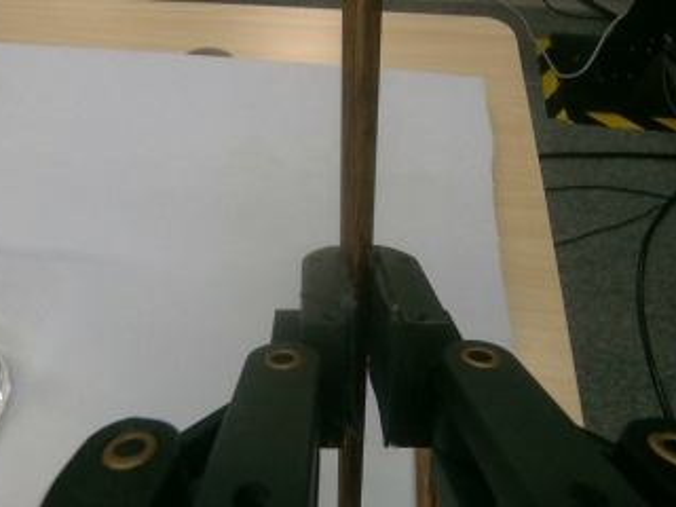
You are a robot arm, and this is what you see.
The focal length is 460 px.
The white sheet located at (129, 159) appears at a camera distance of 28.6 cm.
Looking at the point at (442, 391) and the point at (505, 127), the camera sits closer to the point at (442, 391).
A straight line from the stick located at (358, 127) to the point at (505, 127) would be 28.7 cm long.
The white sheet located at (129, 159) and the point at (465, 368) sit about 27.6 cm from each other.
Looking at the stick located at (358, 127) and the point at (161, 203), the one further back is the point at (161, 203).
From the viewpoint, the point at (539, 26) is farther than the point at (438, 410) by approximately 135.7 cm.
Looking at the point at (465, 368) and the point at (486, 246), the one further back is the point at (486, 246).
Measured in 3D, the distance from the point at (438, 410) to the point at (442, 391) is 0.6 cm.
